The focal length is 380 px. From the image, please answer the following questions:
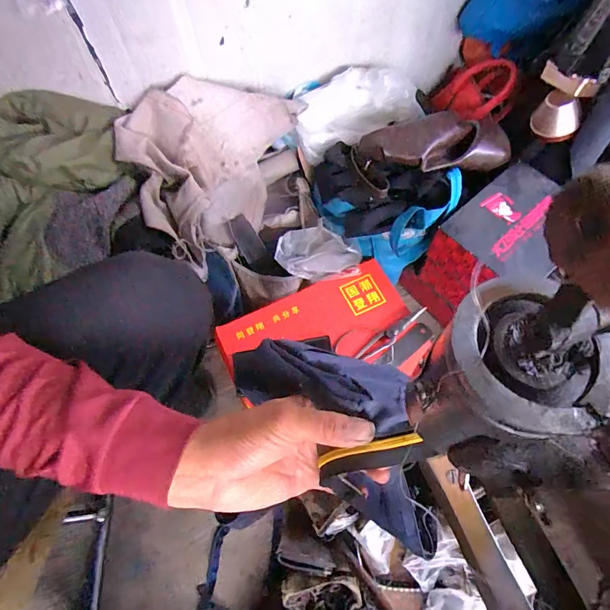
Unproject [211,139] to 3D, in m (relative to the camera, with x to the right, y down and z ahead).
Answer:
(-0.141, -0.253, 0.598)

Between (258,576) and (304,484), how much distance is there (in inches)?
14.87

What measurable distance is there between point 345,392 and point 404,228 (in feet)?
1.23

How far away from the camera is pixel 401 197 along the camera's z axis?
1.928 ft

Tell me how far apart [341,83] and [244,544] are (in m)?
0.77

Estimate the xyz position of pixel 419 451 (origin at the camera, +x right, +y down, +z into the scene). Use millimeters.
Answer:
(79, 101, 257)

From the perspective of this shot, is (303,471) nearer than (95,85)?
Yes

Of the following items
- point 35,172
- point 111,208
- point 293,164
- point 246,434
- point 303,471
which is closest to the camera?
point 246,434

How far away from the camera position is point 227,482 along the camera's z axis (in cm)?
26.2

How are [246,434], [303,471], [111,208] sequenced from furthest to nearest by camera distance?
[111,208]
[303,471]
[246,434]

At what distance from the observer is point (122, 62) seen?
51.9 cm

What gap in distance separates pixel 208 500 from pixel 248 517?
0.40 m

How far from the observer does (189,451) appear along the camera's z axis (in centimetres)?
26.3

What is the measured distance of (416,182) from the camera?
56.9 centimetres

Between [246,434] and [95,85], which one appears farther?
[95,85]

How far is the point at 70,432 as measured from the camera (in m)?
0.26

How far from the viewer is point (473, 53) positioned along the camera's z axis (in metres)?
0.71

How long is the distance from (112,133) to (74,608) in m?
0.66

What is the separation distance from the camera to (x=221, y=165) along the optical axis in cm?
62.5

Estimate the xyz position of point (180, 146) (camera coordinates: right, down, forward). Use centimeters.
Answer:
(-17.7, -22.8, 56.4)

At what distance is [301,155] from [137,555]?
26.76 inches

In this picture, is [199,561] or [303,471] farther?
[199,561]

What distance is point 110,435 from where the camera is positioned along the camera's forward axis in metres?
0.26
